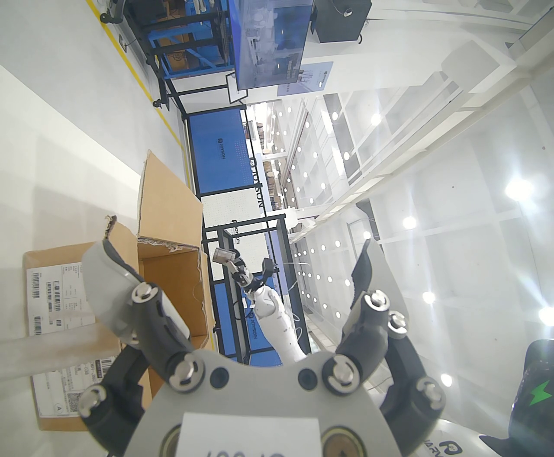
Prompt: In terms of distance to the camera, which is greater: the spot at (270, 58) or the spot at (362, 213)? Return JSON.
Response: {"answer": "spot at (362, 213)"}

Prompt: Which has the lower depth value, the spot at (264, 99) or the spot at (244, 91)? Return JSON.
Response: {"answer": "spot at (244, 91)"}

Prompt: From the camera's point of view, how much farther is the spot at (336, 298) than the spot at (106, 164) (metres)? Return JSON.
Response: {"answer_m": 5.17}

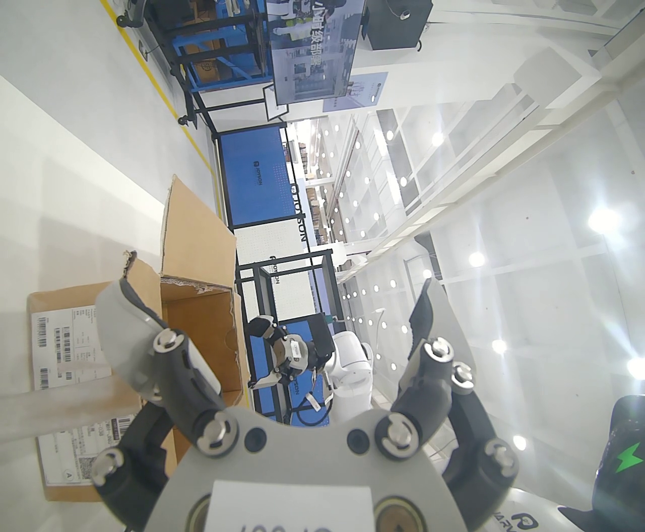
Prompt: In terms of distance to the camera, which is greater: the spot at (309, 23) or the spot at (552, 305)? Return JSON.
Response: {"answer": "spot at (552, 305)"}

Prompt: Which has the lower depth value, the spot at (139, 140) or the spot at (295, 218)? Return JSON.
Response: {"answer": "spot at (139, 140)"}

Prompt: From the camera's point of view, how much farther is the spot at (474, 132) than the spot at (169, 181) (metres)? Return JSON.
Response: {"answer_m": 2.08}

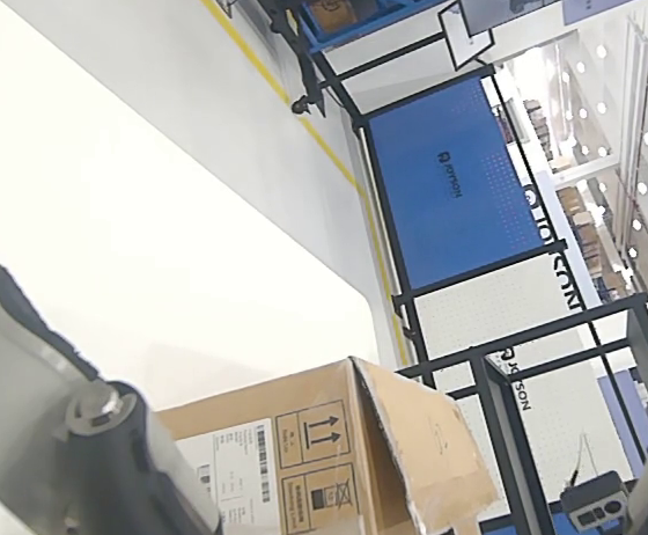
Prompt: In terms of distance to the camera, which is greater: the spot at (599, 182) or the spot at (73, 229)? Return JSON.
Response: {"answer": "spot at (599, 182)"}

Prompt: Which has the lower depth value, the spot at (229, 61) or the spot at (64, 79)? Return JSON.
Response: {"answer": "spot at (64, 79)"}

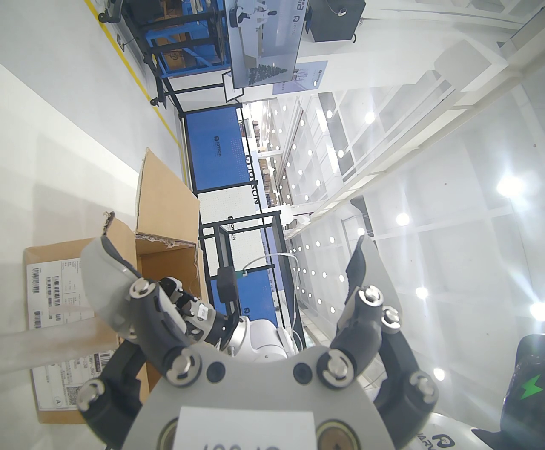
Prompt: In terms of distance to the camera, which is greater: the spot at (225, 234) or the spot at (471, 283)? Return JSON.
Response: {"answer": "spot at (471, 283)"}

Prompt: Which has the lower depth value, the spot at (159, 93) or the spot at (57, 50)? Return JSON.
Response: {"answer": "spot at (57, 50)"}

